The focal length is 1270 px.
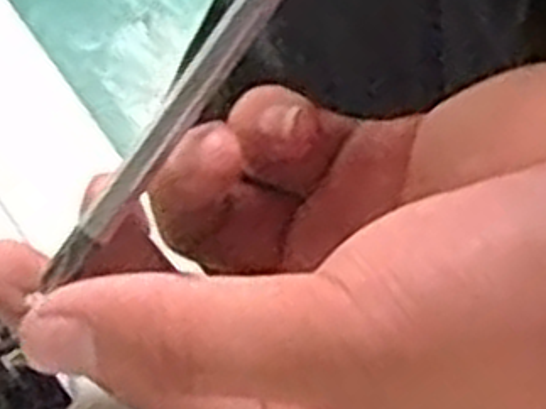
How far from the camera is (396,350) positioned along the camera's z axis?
0.216 meters

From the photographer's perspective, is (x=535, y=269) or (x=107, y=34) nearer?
(x=535, y=269)

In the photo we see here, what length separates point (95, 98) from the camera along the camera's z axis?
4.686 feet

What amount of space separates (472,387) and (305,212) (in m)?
0.079

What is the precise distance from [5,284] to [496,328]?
95mm

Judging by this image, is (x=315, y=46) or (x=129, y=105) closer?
(x=315, y=46)

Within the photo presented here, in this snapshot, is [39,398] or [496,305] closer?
[496,305]

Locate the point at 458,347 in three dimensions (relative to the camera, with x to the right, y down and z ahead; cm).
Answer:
(3.1, 2.4, 21.4)

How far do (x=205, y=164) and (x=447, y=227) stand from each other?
0.053 metres

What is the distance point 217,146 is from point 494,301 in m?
0.065

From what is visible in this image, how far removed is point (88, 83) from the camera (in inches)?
56.43

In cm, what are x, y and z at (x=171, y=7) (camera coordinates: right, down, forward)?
(-11.8, -23.0, 147.6)

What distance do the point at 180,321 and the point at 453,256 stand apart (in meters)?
0.049

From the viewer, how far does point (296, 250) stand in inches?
11.00

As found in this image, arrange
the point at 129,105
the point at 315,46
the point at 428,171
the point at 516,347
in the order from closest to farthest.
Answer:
the point at 516,347, the point at 428,171, the point at 315,46, the point at 129,105

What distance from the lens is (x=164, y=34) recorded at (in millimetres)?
1454

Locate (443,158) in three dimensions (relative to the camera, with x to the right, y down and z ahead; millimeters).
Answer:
(34, -9, 259)

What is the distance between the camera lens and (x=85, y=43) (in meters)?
1.451

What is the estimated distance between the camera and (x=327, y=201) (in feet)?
0.926

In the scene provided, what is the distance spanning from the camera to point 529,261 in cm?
21.6

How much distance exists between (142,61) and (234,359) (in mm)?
1239

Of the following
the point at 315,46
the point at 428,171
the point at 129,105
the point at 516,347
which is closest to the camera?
the point at 516,347

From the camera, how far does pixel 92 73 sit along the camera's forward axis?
143.8cm
